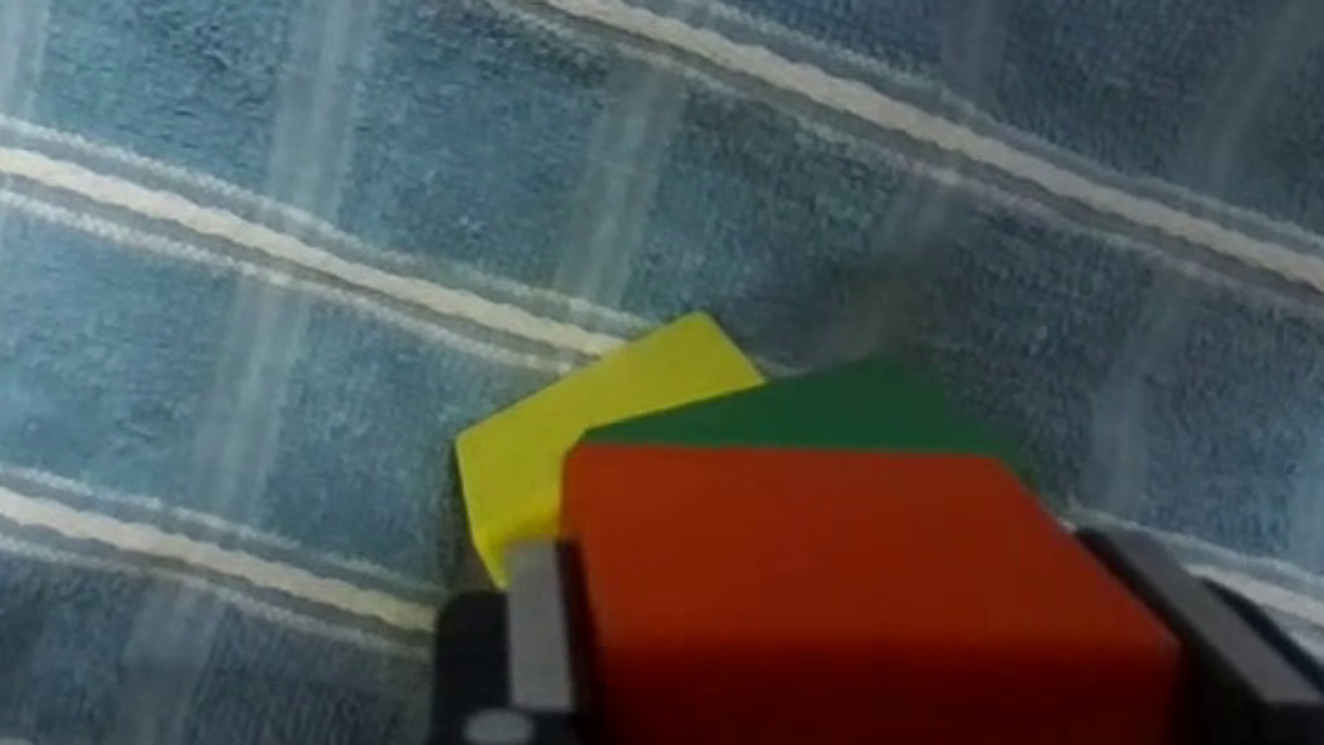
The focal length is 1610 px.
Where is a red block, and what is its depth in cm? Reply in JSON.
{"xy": [880, 666], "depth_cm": 13.7}
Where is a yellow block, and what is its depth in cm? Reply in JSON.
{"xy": [504, 471], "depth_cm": 26.3}
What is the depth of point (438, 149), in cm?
26.1
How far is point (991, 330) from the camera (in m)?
0.273
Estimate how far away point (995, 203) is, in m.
0.267
